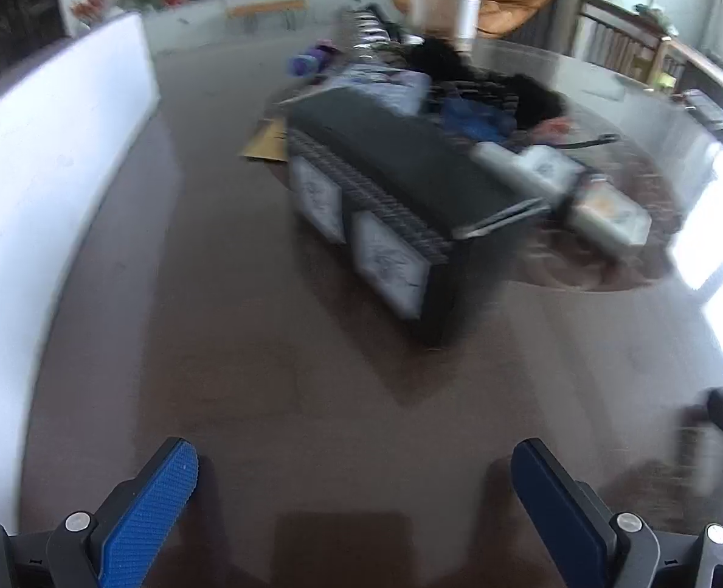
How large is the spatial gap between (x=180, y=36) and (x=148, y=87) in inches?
113.26

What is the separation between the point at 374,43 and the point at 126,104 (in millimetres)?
195

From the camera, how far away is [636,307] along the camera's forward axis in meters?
0.159

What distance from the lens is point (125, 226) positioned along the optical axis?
18.3 centimetres

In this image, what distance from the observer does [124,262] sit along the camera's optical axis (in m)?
0.166

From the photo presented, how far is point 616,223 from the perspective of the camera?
6.85 inches

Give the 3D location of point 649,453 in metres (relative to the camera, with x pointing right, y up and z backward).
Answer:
(0.120, -0.061, -0.113)

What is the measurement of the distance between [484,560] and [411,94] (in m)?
0.239

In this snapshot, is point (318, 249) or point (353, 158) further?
point (318, 249)

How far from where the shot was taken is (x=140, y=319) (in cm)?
14.5

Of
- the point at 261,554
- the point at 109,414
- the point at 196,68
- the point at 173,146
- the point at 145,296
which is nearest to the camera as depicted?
the point at 261,554

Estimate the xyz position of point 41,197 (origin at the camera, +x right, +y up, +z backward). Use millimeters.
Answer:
(-159, 55, -137)

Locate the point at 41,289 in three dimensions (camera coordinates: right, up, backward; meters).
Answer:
(-0.155, 0.008, -0.137)

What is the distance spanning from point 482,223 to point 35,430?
7.34 inches

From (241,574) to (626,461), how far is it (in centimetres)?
14.6

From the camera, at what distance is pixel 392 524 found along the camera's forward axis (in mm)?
102

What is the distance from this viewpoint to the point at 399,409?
0.412ft

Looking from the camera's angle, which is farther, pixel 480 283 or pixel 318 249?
pixel 318 249

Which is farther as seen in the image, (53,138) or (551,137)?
(551,137)

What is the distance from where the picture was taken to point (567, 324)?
15.1 centimetres

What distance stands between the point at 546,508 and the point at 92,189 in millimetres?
270

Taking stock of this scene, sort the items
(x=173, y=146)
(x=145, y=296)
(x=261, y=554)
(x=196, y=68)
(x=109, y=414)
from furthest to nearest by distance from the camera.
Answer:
(x=196, y=68), (x=173, y=146), (x=145, y=296), (x=109, y=414), (x=261, y=554)

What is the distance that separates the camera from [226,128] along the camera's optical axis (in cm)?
24.6
